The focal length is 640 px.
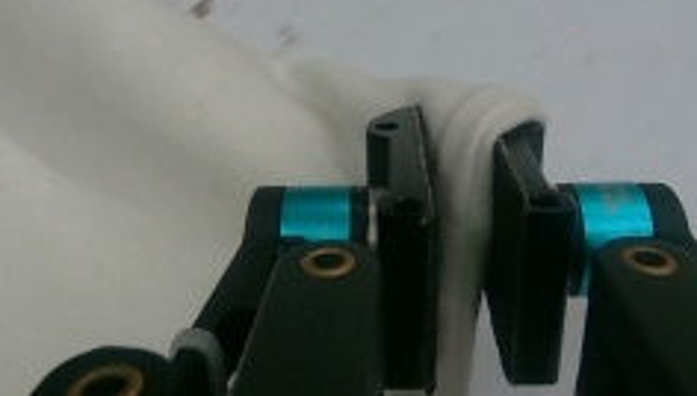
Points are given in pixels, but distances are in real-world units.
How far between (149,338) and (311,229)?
58mm

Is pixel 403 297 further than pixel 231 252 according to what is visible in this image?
No

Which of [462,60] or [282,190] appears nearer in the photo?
[282,190]

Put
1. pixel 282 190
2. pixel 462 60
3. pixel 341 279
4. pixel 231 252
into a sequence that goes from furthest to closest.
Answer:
pixel 462 60, pixel 231 252, pixel 282 190, pixel 341 279

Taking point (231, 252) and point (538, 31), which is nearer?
point (231, 252)

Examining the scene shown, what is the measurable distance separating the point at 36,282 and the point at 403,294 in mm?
95

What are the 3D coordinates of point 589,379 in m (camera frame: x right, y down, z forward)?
(0.028, 0.021, 0.074)

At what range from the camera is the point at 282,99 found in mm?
158

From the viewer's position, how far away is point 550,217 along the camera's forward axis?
0.078 meters

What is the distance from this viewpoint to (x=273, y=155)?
0.145 metres

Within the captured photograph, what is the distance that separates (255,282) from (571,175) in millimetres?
93

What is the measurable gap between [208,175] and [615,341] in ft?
0.337

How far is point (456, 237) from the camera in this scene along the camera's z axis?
9.7 centimetres

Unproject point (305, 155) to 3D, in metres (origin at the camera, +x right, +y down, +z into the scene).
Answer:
(-0.009, -0.010, 0.147)

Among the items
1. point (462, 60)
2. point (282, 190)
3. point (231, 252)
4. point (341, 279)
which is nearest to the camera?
point (341, 279)

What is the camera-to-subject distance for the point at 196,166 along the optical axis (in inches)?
5.86

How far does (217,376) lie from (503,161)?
49 mm

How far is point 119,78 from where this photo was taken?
6.31 inches

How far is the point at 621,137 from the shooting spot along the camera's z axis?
149 mm

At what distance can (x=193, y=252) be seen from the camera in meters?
0.142

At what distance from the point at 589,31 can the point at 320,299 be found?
132 millimetres

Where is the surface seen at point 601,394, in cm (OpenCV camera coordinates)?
(2.8, 2.2, 7.1)

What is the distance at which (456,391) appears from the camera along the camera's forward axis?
0.330 ft
